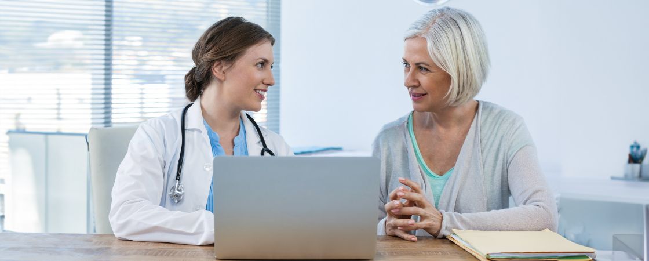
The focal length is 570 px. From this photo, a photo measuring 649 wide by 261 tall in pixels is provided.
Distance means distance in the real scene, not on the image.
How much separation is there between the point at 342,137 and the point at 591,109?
61.2 inches

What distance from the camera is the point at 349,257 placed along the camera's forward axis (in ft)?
3.67

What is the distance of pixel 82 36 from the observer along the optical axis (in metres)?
3.76

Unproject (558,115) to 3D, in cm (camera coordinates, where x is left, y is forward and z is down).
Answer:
(-129, 315, -8)

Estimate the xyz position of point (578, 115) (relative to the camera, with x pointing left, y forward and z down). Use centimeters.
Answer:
(-137, 310, -8)

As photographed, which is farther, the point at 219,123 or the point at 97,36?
the point at 97,36

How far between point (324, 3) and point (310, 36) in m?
0.25

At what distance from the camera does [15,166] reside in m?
3.17

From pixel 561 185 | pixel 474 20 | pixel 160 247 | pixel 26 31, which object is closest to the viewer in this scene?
pixel 160 247

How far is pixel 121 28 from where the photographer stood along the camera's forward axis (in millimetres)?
3846

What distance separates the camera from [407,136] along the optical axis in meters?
1.78

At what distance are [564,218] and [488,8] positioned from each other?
129cm

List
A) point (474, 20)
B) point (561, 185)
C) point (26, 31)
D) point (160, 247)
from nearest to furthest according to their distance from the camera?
point (160, 247), point (474, 20), point (561, 185), point (26, 31)

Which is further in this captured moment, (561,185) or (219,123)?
(561,185)

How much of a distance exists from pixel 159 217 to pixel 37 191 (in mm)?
2165

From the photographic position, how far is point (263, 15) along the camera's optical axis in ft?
13.9

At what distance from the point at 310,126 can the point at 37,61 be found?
184 centimetres

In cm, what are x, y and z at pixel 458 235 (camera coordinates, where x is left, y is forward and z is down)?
(-31, 131, 24)

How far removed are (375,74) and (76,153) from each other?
1856mm

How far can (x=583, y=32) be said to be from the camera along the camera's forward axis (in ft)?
9.98

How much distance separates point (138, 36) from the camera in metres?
3.89

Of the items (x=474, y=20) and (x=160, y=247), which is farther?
(x=474, y=20)

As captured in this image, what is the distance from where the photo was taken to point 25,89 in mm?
3699
